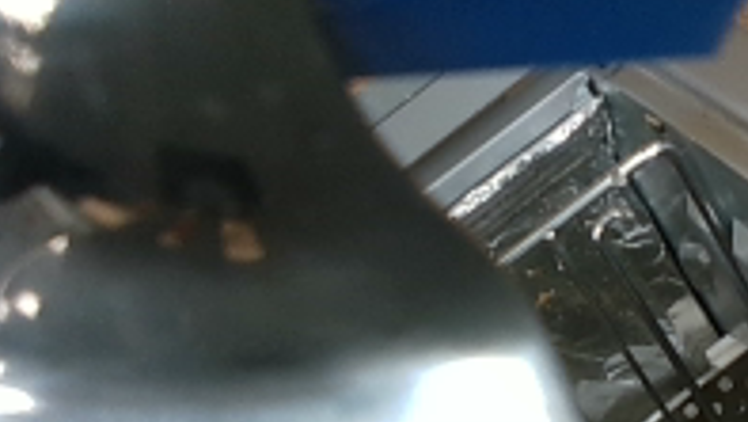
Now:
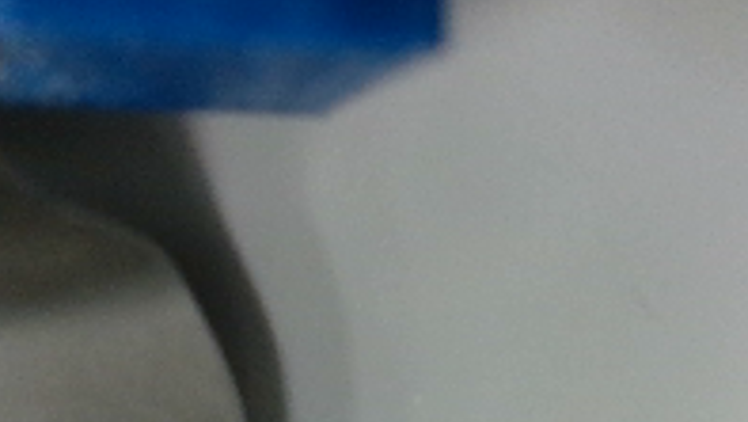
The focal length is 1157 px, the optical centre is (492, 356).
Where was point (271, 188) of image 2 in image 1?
out of view
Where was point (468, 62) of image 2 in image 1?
out of view
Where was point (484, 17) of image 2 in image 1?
out of view
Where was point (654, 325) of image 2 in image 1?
out of view
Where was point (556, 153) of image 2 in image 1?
out of view
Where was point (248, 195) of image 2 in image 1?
out of view
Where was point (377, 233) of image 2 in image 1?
out of view
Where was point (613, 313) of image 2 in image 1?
out of view
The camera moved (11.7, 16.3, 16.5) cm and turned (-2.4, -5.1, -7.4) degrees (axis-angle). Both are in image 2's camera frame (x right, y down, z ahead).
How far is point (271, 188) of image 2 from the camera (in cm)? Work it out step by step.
Same point in image 1: out of view, so can't triangulate
Depth ~ 8.9 cm
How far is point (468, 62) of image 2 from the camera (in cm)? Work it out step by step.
Same point in image 1: out of view, so can't triangulate
Depth ~ 8.7 cm
